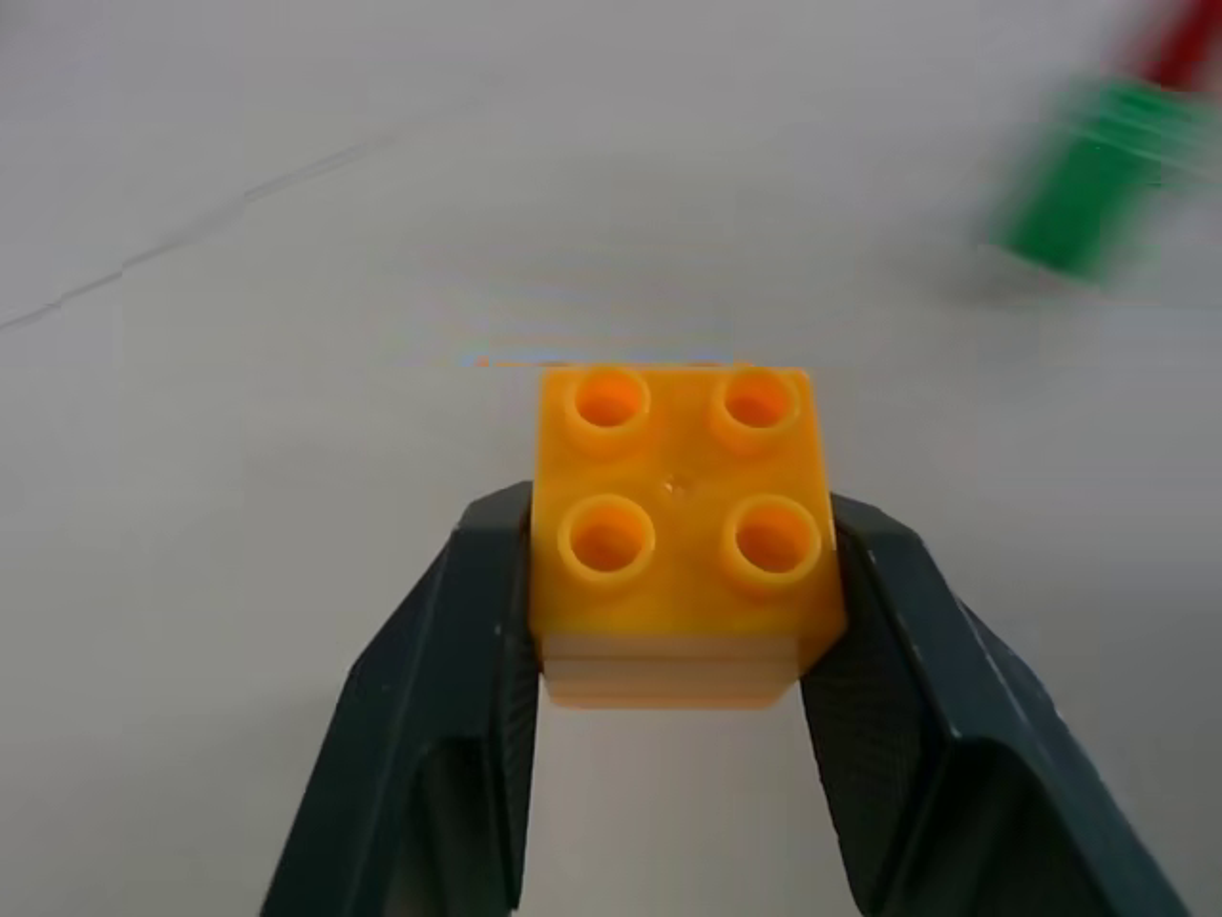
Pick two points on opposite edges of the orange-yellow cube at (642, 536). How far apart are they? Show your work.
Actual span ≈ 3.2 cm
Opposite edges: (531, 536), (835, 536)
Span in pixels = 835 − 531 = 304 px
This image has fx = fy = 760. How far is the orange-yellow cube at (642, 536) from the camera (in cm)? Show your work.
Distance from the camera = focal length × actual span ÷ span in pixels = 760 × 3.2 ÷ 304 = 8.0 cm
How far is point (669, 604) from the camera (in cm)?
7.7
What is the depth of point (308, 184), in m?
0.25
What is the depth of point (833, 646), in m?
0.08
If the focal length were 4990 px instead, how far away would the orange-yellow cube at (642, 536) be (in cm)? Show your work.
Distance from the camera = focal length × actual span ÷ span in pixels = 4990 × 3.2 ÷ 304 = 52.5 cm
